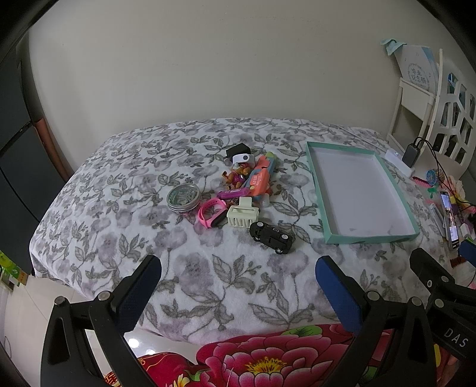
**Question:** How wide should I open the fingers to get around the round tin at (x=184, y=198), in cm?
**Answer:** About 6.9cm across.

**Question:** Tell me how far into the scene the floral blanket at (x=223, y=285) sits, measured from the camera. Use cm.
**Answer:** I'd say 25.5cm.

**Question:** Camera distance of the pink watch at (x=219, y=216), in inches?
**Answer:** About 12.9in from the camera.

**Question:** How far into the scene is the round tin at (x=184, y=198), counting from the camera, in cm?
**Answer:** Approximately 35.0cm.

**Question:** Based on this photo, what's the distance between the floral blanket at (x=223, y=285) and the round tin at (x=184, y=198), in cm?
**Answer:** About 18.5cm.

